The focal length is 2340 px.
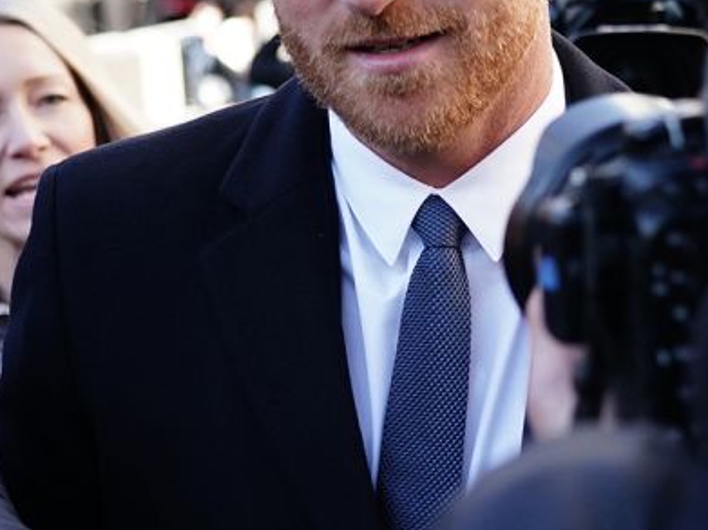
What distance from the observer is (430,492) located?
8.57 feet

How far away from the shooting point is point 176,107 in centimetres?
1632

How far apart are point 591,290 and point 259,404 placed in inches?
44.0

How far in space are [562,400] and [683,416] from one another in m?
0.14

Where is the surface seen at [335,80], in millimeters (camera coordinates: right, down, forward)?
(-21, -214, 2721)

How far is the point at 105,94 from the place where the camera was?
192 inches

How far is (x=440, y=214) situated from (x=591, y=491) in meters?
1.56

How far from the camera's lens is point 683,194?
1558mm

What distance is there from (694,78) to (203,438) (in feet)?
4.26

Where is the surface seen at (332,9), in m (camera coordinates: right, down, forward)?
(-0.02, -0.29, 2.71)

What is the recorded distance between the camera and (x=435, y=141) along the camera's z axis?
270 centimetres

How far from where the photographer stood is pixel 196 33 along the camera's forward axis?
750 inches

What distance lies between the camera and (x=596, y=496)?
118 cm

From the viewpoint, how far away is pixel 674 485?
1.19 m

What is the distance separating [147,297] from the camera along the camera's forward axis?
2788mm

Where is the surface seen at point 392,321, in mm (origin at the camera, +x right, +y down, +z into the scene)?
(44, 65, 2721)

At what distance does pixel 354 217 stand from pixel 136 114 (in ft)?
7.90
